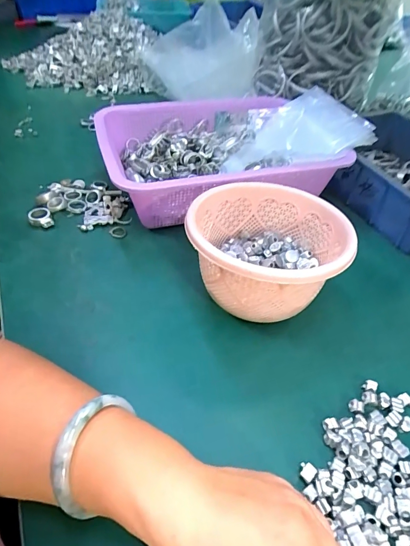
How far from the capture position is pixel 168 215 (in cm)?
43.6

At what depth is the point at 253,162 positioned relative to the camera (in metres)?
0.49

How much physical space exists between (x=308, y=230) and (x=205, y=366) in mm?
177

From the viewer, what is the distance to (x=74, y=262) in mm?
412

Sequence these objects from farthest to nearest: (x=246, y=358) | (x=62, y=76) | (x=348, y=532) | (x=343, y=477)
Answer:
(x=62, y=76)
(x=246, y=358)
(x=343, y=477)
(x=348, y=532)

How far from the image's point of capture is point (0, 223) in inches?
17.38

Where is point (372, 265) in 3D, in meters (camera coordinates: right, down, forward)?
(0.193, -0.009, 0.423)

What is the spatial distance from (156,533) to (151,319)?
7.89 inches

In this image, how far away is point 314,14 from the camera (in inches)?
21.27

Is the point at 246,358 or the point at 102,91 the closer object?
the point at 246,358

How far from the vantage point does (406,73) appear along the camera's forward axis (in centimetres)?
63.4

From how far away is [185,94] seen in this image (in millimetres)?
655

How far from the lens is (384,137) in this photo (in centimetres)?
59.8

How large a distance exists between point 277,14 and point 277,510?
658mm

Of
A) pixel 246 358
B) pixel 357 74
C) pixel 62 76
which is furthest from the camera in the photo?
pixel 62 76

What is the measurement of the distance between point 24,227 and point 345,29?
1.744 feet

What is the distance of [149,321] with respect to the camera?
0.36 m

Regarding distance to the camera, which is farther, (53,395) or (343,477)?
(343,477)

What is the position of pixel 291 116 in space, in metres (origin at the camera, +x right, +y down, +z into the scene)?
(0.129, -0.234, 0.547)

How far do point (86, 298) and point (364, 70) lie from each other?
1.833 feet

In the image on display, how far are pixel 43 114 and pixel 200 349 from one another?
567mm

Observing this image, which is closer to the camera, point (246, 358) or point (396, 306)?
point (246, 358)

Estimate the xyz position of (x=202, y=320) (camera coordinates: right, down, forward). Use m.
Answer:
(-0.002, 0.047, 0.362)
